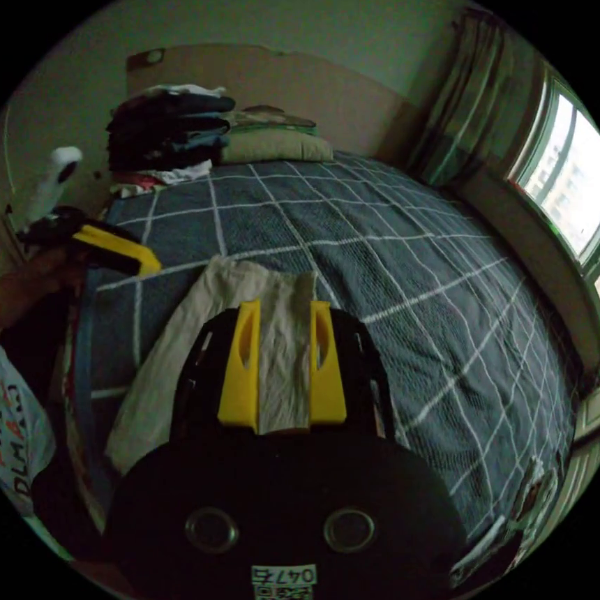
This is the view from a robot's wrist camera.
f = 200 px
How far is it from point (363, 216) over to point (142, 195)? Give it in millimetres. A rough figure will do. Answer: 634 mm
What's the straight distance from point (275, 180) over to point (285, 158)? Give it in millimetres. A rough figure will do. Answer: 224 mm
Give the depth of point (275, 180) relative to the camera. Give it in millimetres. A rough figure will do. Answer: 560 mm
How far is point (231, 160) located from point (320, 247)? Give it in millimetres. A rough figure will do. Answer: 507 mm
So how far away from us is point (231, 160) in this picture? Give it in millimetres. A rough figure will do. Answer: 568 mm
Okay, point (285, 158) versus point (363, 216): which one's closer to the camera? Answer: point (363, 216)
Given point (320, 247) and point (391, 229), return the one closer to the camera. Answer: point (320, 247)
